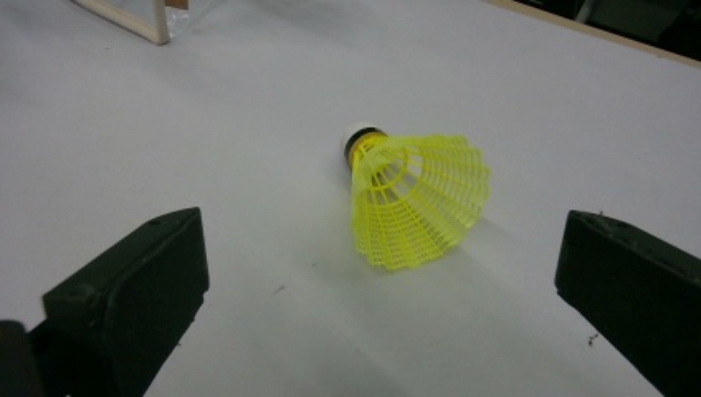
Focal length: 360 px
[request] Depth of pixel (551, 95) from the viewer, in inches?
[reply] 10.7 inches
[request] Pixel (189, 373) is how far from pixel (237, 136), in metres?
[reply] 0.135 metres
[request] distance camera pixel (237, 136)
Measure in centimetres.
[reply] 21.9 centimetres
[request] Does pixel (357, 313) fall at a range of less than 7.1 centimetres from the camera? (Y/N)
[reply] N
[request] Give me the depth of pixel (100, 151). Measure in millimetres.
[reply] 204 millimetres
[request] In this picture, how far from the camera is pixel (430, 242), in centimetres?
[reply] 17.5 centimetres
